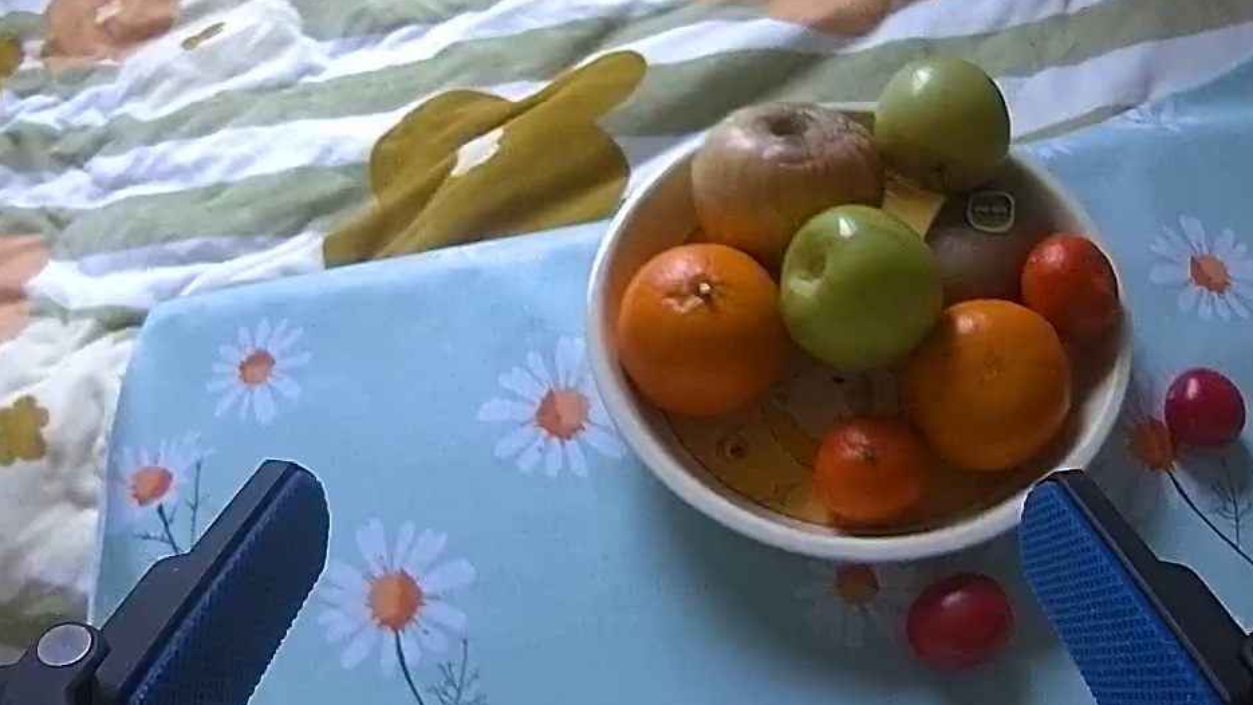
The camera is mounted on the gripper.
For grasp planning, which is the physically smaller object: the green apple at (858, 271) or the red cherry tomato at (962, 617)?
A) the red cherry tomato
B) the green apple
A)
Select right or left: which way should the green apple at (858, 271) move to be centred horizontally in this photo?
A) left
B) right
A)
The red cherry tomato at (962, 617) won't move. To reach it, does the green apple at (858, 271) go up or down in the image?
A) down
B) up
A)
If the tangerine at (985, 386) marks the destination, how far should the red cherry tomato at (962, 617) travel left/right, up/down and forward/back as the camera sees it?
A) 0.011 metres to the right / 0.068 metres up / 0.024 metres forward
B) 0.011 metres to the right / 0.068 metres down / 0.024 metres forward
A)
